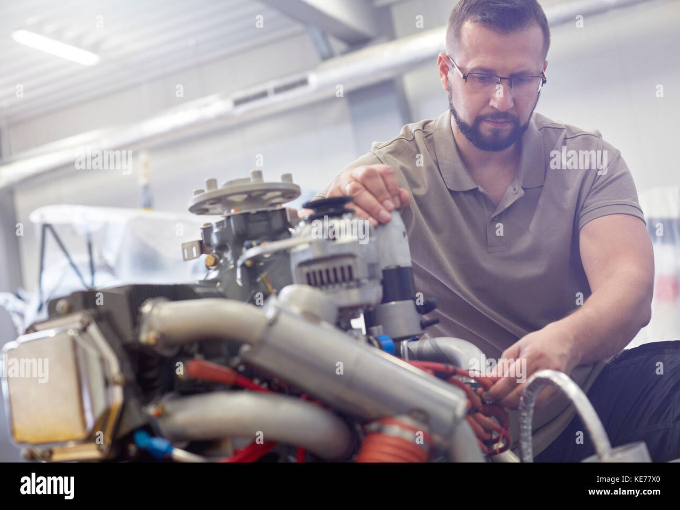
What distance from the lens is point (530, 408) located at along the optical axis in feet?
2.32

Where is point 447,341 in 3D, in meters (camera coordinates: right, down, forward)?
(0.16, 0.13, 0.93)

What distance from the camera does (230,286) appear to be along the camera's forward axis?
783 millimetres

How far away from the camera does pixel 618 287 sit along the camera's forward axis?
1029mm

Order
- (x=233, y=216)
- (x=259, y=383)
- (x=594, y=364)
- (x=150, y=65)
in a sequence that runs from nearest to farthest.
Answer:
(x=259, y=383), (x=233, y=216), (x=594, y=364), (x=150, y=65)

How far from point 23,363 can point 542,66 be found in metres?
1.13

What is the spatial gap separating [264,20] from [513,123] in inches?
163

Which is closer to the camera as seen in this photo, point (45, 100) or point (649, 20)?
point (649, 20)

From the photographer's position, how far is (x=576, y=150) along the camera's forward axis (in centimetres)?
133

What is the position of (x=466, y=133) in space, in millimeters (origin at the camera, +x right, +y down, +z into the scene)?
(278, -266, 1340)

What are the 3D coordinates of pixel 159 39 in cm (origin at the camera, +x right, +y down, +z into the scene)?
(-150, -179, 509)

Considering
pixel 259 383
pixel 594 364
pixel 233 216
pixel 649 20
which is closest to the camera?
pixel 259 383

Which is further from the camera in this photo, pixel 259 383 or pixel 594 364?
pixel 594 364

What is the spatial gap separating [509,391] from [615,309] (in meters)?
0.33

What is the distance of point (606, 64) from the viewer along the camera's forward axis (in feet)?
13.3

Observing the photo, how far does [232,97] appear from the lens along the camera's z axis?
4688mm

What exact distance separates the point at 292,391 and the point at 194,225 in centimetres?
367

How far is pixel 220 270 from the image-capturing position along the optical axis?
82cm

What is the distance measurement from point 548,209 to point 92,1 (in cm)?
414

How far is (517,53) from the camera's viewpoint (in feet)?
4.05

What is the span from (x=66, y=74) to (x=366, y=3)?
2.84 meters

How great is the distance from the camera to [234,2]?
464cm
